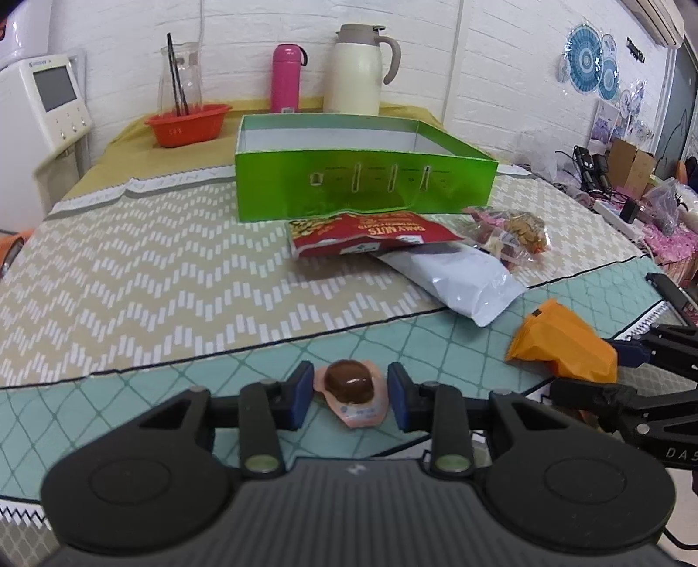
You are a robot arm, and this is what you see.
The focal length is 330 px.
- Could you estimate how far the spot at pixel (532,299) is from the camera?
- 24.7 centimeters
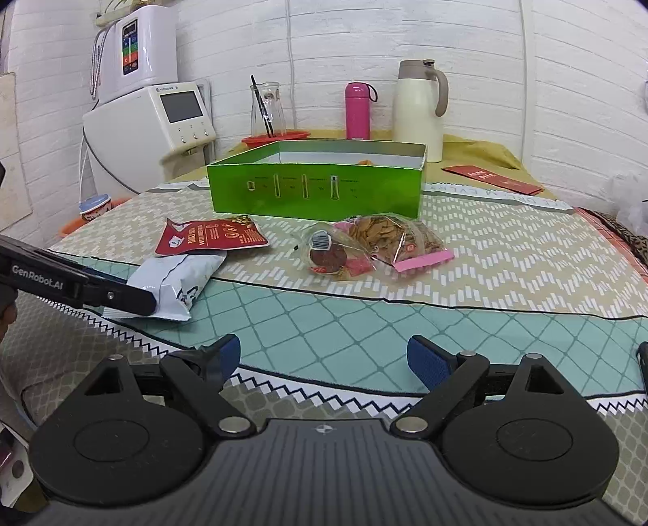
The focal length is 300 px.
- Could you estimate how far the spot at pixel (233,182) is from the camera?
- 37.1 centimeters
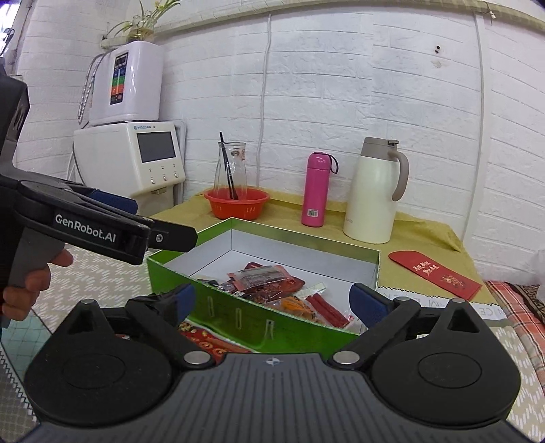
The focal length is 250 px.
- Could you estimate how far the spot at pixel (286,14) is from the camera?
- 60.5 centimeters
